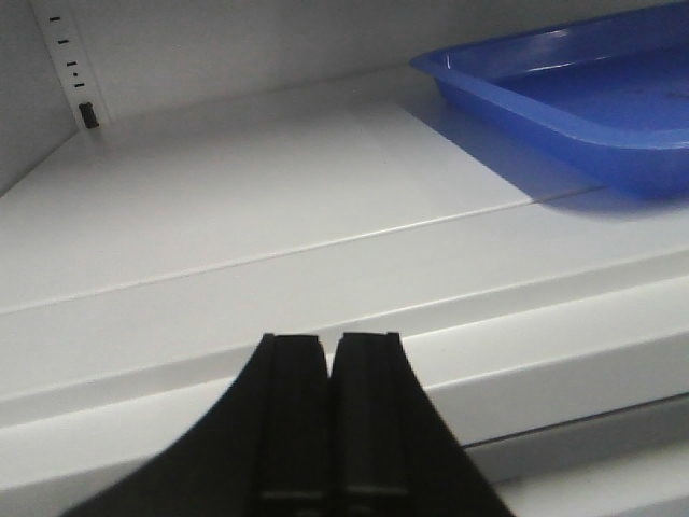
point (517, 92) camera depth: 0.364m.
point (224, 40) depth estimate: 0.503m.
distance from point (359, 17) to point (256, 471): 0.506m.
